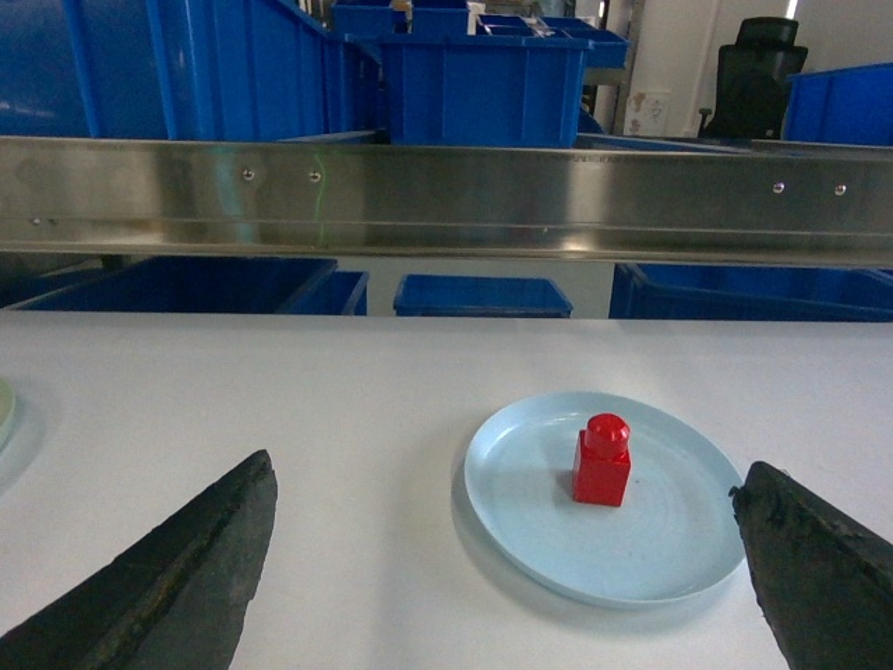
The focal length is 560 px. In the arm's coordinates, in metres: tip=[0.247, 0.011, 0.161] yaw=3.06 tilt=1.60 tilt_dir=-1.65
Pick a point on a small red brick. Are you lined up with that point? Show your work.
Small red brick: at (600, 462)
Spot straight below the gripper: below the picture
Error right in the picture ≈ 0.081 m
Error up in the picture ≈ 0.192 m
Picture right, in the arm's axes = (cos(yaw), sin(yaw)) = (cos(3.06), sin(3.06)) = (-0.997, 0.082)
Picture up, in the arm's axes = (-sin(yaw), cos(yaw)) = (-0.082, -0.997)
Move = error right × picture right + error up × picture up = 0.081 × (-0.997, 0.082) + 0.192 × (-0.082, -0.997) = (-0.097, -0.185) m
Target = tip + move = (0.247, 0.011) + (-0.097, -0.185) = (0.150, -0.174) m
Distance to move = √((-0.097)² + (-0.185)²) = 0.209 m
Lined up (within 0.02 m)? 0.209 ≥ 0.02, so no
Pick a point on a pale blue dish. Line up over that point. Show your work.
Pale blue dish: at (603, 553)
Spot straight below the gripper: below the picture
Error right in the picture ≈ 0.081 m
Error up in the picture ≈ 0.156 m
Picture right, in the arm's axes = (cos(yaw), sin(yaw)) = (cos(3.06), sin(3.06)) = (-0.997, 0.082)
Picture up, in the arm's axes = (-sin(yaw), cos(yaw)) = (-0.082, -0.997)
Move = error right × picture right + error up × picture up = 0.081 × (-0.997, 0.082) + 0.156 × (-0.082, -0.997) = (-0.094, -0.149) m
Target = tip + move = (0.247, 0.011) + (-0.094, -0.149) = (0.153, -0.138) m
Distance to move = √((-0.094)² + (-0.149)²) = 0.176 m
Lined up already (within 0.02 m)? 0.176 ≥ 0.02, so no
